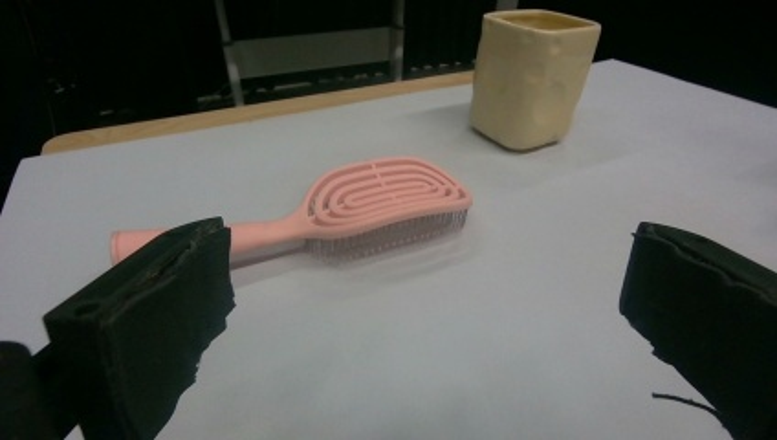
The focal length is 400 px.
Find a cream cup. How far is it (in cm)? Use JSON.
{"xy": [534, 77], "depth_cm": 33.6}
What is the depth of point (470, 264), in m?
0.259
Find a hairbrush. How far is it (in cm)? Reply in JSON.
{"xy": [367, 208], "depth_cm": 24.9}
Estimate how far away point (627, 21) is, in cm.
99.2
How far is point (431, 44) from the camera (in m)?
2.312
